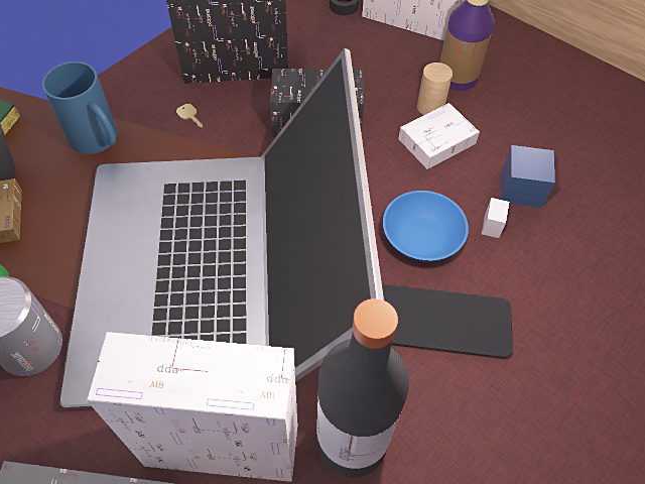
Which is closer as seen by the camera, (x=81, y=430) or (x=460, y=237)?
(x=81, y=430)

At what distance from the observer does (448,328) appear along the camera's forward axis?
2.489 ft

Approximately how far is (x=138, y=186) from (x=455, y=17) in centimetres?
50.0

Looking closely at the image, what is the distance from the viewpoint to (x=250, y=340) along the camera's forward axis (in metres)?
0.740

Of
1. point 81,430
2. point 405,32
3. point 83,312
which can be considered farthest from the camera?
point 405,32

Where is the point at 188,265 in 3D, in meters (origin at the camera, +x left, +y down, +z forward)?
(0.168, 0.030, 0.794)

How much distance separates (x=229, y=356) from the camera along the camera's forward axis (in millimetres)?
517

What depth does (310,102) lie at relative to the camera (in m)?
0.789

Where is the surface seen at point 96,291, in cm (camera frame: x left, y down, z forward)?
(27.8, 6.1, 77.1)

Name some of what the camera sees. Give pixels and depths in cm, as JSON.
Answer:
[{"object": "mug", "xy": [82, 108], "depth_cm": 83.5}, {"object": "bottle", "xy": [361, 393], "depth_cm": 49.7}, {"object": "box", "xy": [438, 135], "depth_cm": 89.9}]

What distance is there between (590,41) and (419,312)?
1.840 feet

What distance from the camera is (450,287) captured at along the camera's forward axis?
2.617 ft

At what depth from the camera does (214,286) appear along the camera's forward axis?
77.7cm

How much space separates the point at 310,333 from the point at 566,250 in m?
0.380

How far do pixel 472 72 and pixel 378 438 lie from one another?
607 millimetres

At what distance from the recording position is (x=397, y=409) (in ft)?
1.708

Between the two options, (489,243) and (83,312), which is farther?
(489,243)

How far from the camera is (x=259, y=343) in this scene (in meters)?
0.739
